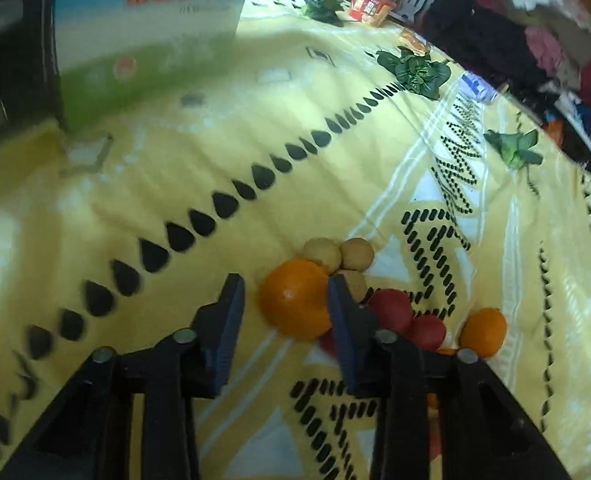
What's the depth of the yellow bedspread near 242,133 in this frame?
18.8 cm
Pick the farther one: the point at 407,138 or the point at 275,37.
the point at 275,37
What's the distance between the yellow bedspread near 242,133 and the point at 122,327?
15.0 cm
What's the z-distance of the point at 122,327 from the camera?
9.9 cm
The point at 241,215: less than 10 cm from camera?
nope
